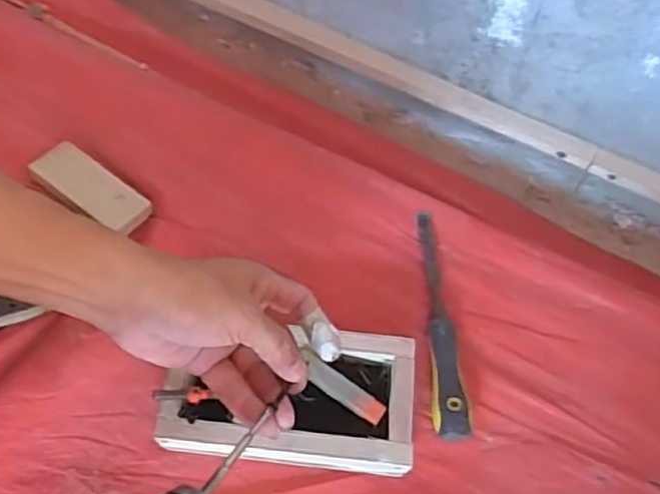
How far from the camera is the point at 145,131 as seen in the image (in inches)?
28.99

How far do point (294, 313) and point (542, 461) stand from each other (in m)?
0.267

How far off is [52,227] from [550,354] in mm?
462

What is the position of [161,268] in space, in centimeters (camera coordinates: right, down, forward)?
(-10.5, 1.3, 41.8)

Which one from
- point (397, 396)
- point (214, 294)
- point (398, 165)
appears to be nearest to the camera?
point (214, 294)

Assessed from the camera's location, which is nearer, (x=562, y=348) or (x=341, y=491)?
(x=341, y=491)

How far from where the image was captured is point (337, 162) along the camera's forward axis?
0.735 meters

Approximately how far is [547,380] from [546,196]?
0.858 ft

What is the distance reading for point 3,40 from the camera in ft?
2.599

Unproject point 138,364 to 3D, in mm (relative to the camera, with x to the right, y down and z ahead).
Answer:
(-177, 108, 619)

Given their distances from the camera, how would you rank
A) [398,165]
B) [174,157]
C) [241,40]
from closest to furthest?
[174,157] < [398,165] < [241,40]

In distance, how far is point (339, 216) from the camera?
70.7 centimetres

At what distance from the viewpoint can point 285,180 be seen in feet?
2.363

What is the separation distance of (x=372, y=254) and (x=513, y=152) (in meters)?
0.243

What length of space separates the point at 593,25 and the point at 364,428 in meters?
0.425

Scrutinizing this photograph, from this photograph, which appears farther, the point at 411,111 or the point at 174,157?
the point at 411,111

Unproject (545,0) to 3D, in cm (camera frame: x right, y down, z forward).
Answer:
(20.4, -23.4, 63.7)

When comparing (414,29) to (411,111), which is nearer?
(414,29)

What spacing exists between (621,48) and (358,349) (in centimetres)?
37.5

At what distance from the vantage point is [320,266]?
68.1 cm

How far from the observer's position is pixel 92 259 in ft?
1.329

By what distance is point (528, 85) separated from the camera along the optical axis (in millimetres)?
722

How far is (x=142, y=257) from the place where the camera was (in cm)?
41.8
